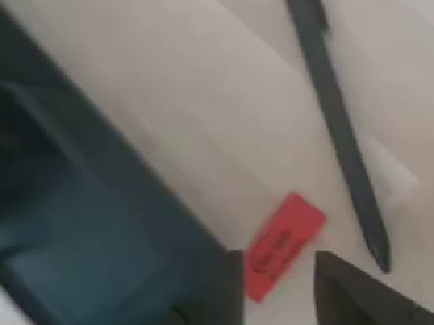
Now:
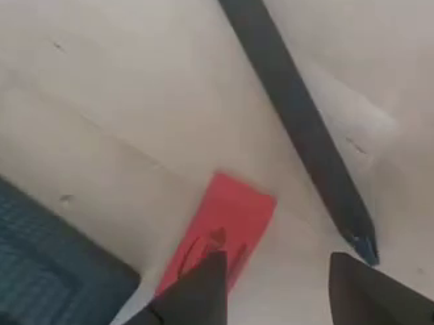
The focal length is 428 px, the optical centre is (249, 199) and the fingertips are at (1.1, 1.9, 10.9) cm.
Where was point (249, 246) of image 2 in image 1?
[304, 244]
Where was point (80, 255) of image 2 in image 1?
[194, 228]
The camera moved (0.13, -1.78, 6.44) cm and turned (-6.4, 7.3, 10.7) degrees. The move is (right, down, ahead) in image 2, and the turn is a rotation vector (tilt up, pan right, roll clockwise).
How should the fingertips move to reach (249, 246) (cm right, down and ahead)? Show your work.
In image 1: (304, 244)
Lens distortion: small
With the camera's turn undone = (304, 244) rotated by (6.4, -7.3, -10.7) degrees = (252, 190)
Shift in y = 190 - 246 = -56 px
Pixels from centre = 190 - 199 = -9 px
Depth = (focal length * move down - pixels from centre * move ahead) / shift = (428 * (-1.78) - (-9) * 6.44) / (-56) = (-761.84 - (-57.96)) / (-56) = -703.88 / (-56) = 12.6 cm
Right of the camera = (x - centre x) * depth / focal length = (249 - 249) * 12.6 / 428 = 0.0 cm
Down from the camera = (y - centre y) * depth / focal length = (246 - 199) * 12.6 / 428 = 1.4 cm
From the fingertips = (right, down, depth) - fingertips = (0.0, 1.4, 12.6) - (1.1, 1.9, 10.9) = (-1.1, -0.5, 1.7) cm
Between the fingers? no
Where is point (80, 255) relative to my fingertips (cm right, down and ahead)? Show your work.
In image 1: (194, 228)
Lens distortion: small
With the camera's turn undone = (194, 228) rotated by (6.4, -7.3, -10.7) degrees = (140, 196)
Shift in x = 140 - 80 = 60 px
Pixels from centre = 140 - 249 = -109 px
Depth = (focal length * move right - pixels from centre * move ahead) / shift = (428 * 0.13 - (-109) * 6.44) / 60 = (55.64 - (-701.96)) / 60 = 757.6 / 60 = 12.6 cm
Right of the camera = (x - centre x) * depth / focal length = (80 - 249) * 12.6 / 428 = -5.0 cm
Down from the camera = (y - centre y) * depth / focal length = (255 - 199) * 12.6 / 428 = 1.6 cm
From the fingertips = (right, down, depth) - fingertips = (-5.0, 1.6, 12.6) - (1.1, 1.9, 10.9) = (-6.1, -0.3, 1.7) cm
Between the fingers? no
